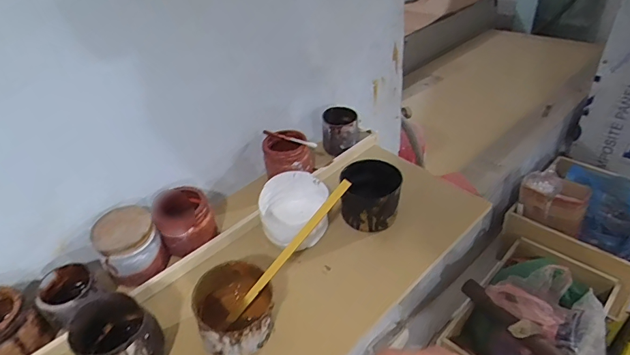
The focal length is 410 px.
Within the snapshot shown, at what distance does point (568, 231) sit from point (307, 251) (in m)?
1.05

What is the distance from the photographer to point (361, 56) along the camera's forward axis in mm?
597

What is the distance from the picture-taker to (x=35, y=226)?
0.38 meters

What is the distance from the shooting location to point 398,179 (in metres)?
0.45

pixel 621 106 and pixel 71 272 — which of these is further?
pixel 621 106

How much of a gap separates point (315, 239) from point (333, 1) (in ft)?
1.00

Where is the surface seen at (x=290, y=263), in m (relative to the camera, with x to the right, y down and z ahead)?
(-0.025, 0.089, 0.421)

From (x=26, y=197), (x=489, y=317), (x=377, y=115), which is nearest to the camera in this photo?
(x=26, y=197)

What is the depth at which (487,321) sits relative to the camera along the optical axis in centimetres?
106.7

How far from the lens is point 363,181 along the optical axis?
46.5cm

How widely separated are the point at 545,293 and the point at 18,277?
1157mm

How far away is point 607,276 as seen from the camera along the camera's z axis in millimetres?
1119

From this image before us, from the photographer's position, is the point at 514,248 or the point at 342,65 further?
the point at 514,248

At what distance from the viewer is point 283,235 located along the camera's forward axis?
0.46 meters

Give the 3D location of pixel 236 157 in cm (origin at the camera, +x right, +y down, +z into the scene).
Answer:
(-9.8, -2.5, 51.1)

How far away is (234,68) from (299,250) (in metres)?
0.22

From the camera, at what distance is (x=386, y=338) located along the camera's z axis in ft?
3.52

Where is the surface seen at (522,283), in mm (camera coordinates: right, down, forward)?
(561, 286, 1109)

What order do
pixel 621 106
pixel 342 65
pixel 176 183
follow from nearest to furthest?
pixel 176 183 → pixel 342 65 → pixel 621 106

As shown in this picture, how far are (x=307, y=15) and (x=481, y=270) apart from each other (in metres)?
1.20

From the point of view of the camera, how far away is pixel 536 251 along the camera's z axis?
1.27m

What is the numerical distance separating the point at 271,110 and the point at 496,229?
3.338 feet

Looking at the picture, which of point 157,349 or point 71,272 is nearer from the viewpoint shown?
point 157,349
